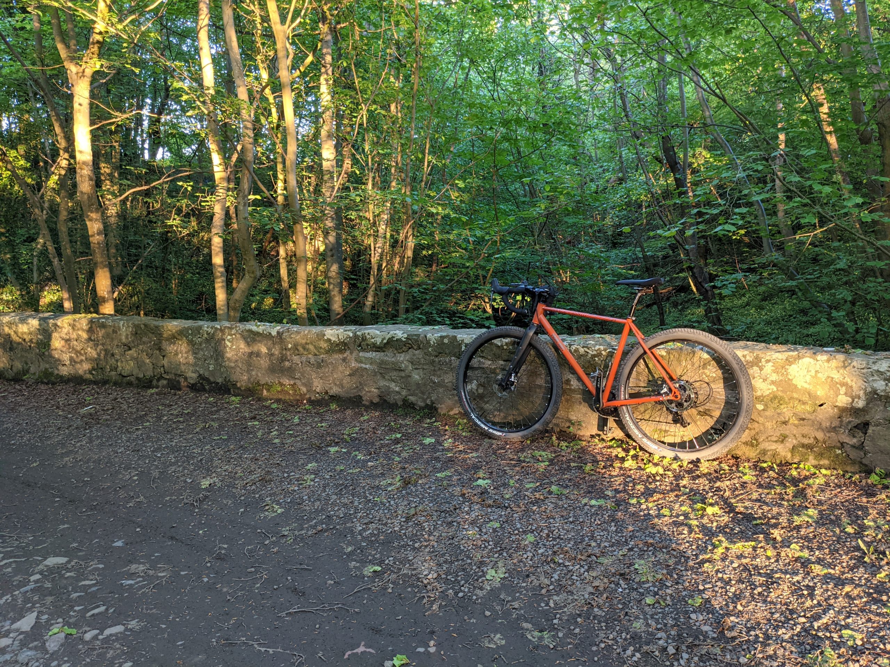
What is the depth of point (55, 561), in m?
2.410
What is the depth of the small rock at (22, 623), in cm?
197.0
